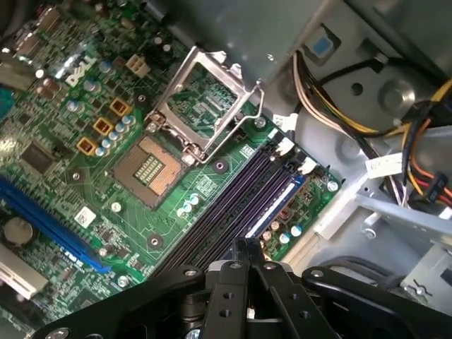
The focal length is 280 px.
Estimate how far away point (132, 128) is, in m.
0.202
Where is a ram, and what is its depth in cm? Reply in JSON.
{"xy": [272, 205], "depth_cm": 20.0}
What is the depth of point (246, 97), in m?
0.176
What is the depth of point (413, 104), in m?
0.201
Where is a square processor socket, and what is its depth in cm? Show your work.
Location: (152, 166)
Opposite edges: (127, 153), (170, 190)
Span in the image = sqrt((170 - 127)^2 + (190 - 153)^2) = 57 px
True span ≈ 4.1 cm
Distance = focal length * true span / span in the image = 280 * 4.1 / 57 = 20.1 cm
